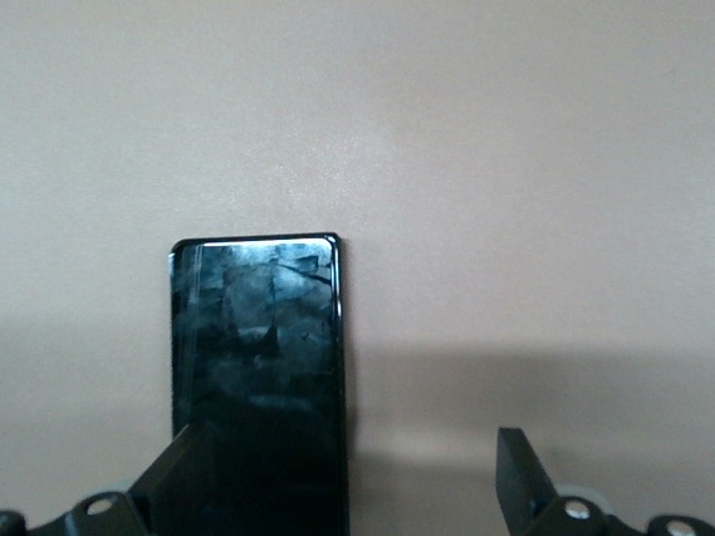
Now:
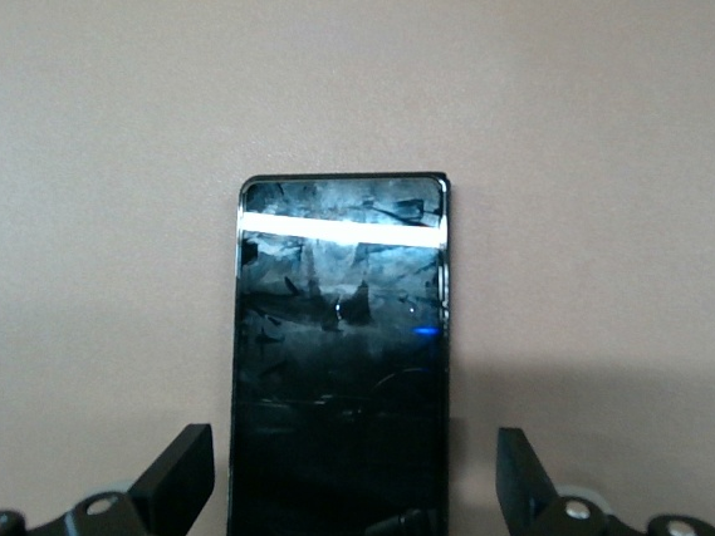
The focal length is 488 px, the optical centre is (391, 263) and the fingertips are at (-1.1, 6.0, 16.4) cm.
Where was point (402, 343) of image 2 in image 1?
[305, 372]
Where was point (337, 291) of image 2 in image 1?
[252, 333]
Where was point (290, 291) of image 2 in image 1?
[215, 334]
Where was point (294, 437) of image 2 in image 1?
[225, 450]
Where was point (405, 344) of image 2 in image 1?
[307, 373]
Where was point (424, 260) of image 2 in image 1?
[320, 305]
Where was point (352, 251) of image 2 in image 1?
[263, 300]
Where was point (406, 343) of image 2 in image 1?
[308, 372]
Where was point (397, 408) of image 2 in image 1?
[303, 422]
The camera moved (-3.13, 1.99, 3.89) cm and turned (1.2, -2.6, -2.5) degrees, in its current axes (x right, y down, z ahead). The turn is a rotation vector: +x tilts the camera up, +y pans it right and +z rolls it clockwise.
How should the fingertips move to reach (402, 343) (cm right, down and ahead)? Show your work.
In image 1: (305, 372)
Lens distortion: small
Corrected for the turn = (305, 372) rotated by (-1.2, 2.6, 2.5) degrees = (322, 379)
Disparity in x = 322 - 402 = -80 px
Pixels from centre = 322 - 391 = -69 px
Depth = (focal length * move right - pixels from centre * move ahead) / disparity = (488 * (-3.13) - (-69) * 3.89) / (-80) = (-1527.44 - (-268.41)) / (-80) = -1259.03 / (-80) = 15.7 cm
Right of the camera = (x - centre x) * depth / focal length = (402 - 391) * 15.7 / 488 = 0.4 cm
Down from the camera = (y - centre y) * depth / focal length = (343 - 263) * 15.7 / 488 = 2.6 cm
Offset = (right, down, depth) - fingertips = (0.4, 2.6, 15.7) - (-1.1, 6.0, 16.4) = (1.5, -3.4, -0.7) cm
Between the fingers? no
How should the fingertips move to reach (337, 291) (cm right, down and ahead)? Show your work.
In image 1: (252, 333)
Lens distortion: small
Corrected for the turn = (252, 333) rotated by (-1.2, 2.6, 2.5) degrees = (272, 337)
Disparity in x = 272 - 337 = -65 px
Pixels from centre = 272 - 391 = -119 px
Depth = (focal length * move right - pixels from centre * move ahead) / disparity = (488 * (-3.13) - (-119) * 3.89) / (-65) = (-1527.44 - (-462.91)) / (-65) = -1064.53 / (-65) = 16.4 cm
Right of the camera = (x - centre x) * depth / focal length = (337 - 391) * 16.4 / 488 = -1.8 cm
Down from the camera = (y - centre y) * depth / focal length = (291 - 263) * 16.4 / 488 = 0.9 cm
Offset = (right, down, depth) - fingertips = (-1.8, 0.9, 16.4) - (-1.1, 6.0, 16.4) = (-0.7, -5.1, 0.0) cm
Between the fingers? no
